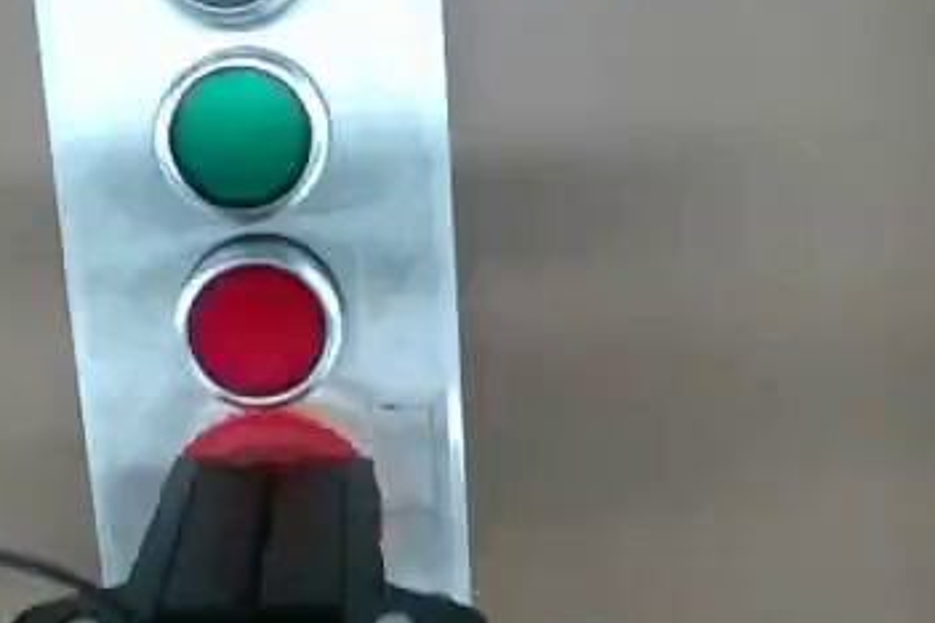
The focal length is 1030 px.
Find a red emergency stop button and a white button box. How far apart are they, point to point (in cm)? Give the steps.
Red emergency stop button: pixel (273, 440), depth ≈ 16.5 cm
White button box: pixel (99, 78), depth ≈ 17.8 cm
Offset across the image ≈ 6.7 cm
Depth offset = 17.8 − 16.5 = 1.3 cm
Straight-line distance = √(offset across the image² + depth offset²) = √(6.7² + 1.3²) = 6.8 cm
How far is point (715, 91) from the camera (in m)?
0.247
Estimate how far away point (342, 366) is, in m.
0.186
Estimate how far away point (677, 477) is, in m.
0.262
